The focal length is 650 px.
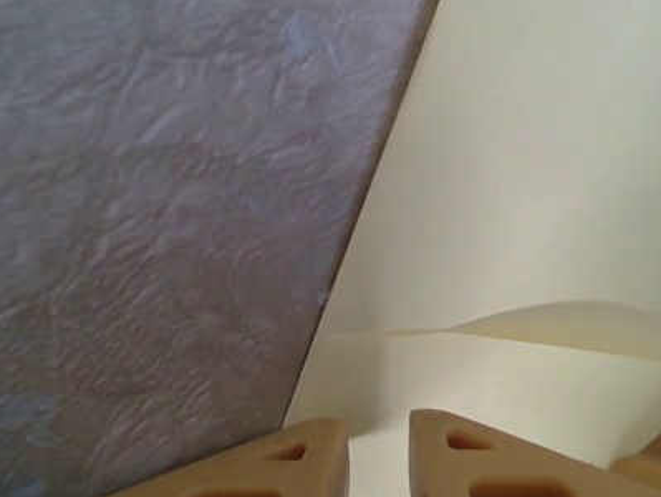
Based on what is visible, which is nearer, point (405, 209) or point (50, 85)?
point (50, 85)

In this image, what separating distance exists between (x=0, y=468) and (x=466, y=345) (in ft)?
0.22

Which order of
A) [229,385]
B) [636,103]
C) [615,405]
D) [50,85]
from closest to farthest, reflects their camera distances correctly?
[50,85]
[229,385]
[636,103]
[615,405]

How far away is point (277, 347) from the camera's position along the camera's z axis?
8.2cm

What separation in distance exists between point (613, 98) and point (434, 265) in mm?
46

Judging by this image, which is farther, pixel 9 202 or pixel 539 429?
pixel 539 429

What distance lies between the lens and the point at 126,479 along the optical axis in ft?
0.25

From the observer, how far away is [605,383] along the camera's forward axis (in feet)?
0.47

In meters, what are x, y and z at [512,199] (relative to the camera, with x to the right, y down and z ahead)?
(0.029, -0.008, 0.100)

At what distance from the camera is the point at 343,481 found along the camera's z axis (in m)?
0.09

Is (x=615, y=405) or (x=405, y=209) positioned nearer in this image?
(x=405, y=209)

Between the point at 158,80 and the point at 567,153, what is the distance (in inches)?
2.80

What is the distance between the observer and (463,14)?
0.08 meters

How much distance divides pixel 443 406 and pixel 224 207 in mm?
57

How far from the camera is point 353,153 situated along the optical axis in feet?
0.26

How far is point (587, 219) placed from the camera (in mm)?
116

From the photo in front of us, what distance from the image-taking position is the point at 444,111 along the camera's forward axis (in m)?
0.08

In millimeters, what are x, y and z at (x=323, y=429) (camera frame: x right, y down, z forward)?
(-1, 24, 86)

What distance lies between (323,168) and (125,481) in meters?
0.04

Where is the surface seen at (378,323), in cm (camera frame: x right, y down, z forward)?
(0.7, 1.0, 9.1)

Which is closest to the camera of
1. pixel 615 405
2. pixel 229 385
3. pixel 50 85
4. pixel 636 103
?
pixel 50 85

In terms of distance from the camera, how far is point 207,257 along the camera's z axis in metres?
0.07

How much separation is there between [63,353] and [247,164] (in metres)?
0.03
